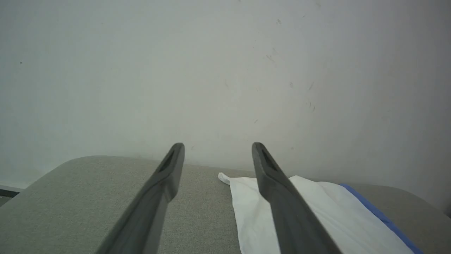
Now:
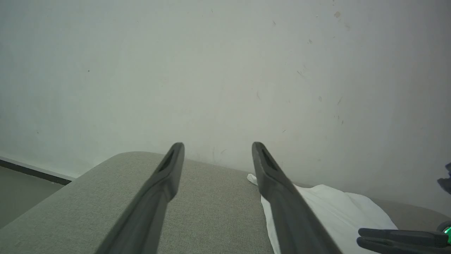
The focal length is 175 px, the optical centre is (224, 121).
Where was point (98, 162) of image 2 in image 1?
[48, 169]
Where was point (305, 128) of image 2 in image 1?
[277, 117]
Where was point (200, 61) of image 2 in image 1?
[156, 46]
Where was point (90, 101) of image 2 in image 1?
[26, 99]
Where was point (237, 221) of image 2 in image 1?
[204, 233]
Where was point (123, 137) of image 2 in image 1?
[73, 139]
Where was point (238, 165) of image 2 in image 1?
[210, 160]
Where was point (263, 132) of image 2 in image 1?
[233, 124]
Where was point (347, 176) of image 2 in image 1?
[319, 162]
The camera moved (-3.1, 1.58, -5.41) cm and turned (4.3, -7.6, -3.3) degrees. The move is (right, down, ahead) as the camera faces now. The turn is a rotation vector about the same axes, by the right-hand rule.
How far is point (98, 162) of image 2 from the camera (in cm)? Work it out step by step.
Same point in image 1: (48, 169)
Lens distortion: too large to triangulate
Estimated depth ≈ 70.8 cm
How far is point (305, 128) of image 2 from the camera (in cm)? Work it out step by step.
Same point in image 1: (277, 117)
Lens distortion: small
With the camera's turn undone = (277, 117) rotated by (-4.3, 7.6, 3.3) degrees = (303, 134)
Disparity in y = 134 - 128 = 6 px, too small to triangulate
Estimated depth ≈ 58.1 cm
